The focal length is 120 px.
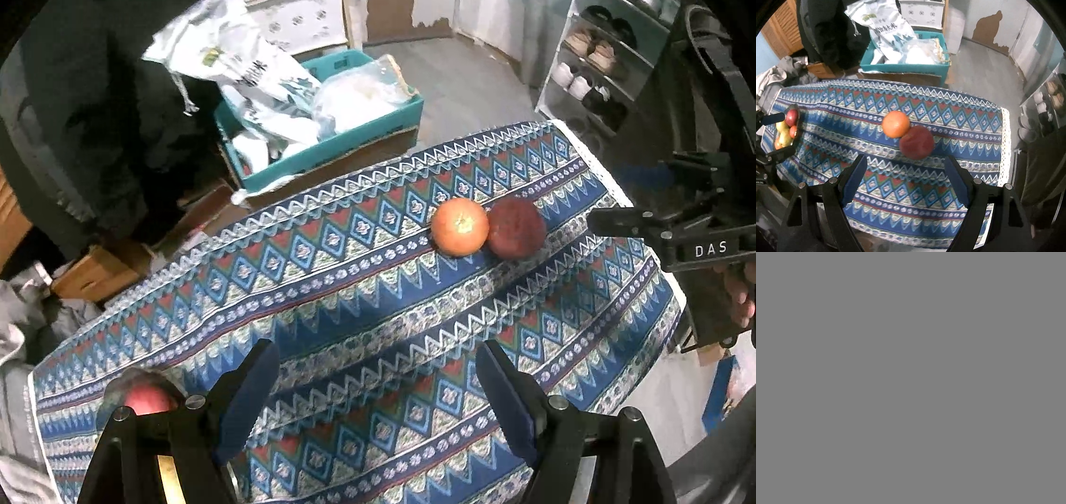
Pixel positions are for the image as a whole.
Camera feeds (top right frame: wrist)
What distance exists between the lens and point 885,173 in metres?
0.263

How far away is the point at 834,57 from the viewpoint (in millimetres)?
478

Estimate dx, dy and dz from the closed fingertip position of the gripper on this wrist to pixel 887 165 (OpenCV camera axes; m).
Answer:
(-0.046, 0.059, 0.142)

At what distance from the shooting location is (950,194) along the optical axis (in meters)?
0.230

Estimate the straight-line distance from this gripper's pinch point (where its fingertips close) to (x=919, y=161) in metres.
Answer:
0.152

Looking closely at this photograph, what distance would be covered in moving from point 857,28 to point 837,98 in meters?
0.312

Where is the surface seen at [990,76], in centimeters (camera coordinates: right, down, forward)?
(74.3, -42.6, 79.7)

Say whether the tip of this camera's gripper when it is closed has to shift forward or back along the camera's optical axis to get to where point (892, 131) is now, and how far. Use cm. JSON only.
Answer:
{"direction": "forward", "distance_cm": 12.5}

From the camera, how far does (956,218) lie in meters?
0.199

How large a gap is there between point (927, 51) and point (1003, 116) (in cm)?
34.9

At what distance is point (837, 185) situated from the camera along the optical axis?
67 mm

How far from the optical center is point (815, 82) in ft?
1.216

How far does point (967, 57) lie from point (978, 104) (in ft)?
3.051

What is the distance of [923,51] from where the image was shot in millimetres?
393

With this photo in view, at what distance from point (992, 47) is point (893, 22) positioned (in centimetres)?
137.9

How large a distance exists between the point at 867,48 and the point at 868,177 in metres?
0.510

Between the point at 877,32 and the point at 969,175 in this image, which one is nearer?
the point at 969,175

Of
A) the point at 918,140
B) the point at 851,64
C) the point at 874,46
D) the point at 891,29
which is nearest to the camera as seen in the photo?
the point at 918,140

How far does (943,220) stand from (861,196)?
20.0cm

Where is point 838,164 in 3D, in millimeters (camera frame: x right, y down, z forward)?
(-177, 104, 270)

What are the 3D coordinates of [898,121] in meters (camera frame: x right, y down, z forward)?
(-0.016, -0.008, 0.252)

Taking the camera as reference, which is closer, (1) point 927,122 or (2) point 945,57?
(1) point 927,122

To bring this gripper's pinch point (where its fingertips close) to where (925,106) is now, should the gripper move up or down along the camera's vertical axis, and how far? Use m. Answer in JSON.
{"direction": "up", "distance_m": 0.088}

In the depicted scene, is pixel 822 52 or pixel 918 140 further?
pixel 822 52

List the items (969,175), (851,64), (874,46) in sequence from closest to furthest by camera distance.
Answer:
(969,175) < (874,46) < (851,64)

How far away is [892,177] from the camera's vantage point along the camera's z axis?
0.260 m

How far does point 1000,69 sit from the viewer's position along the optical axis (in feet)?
2.750
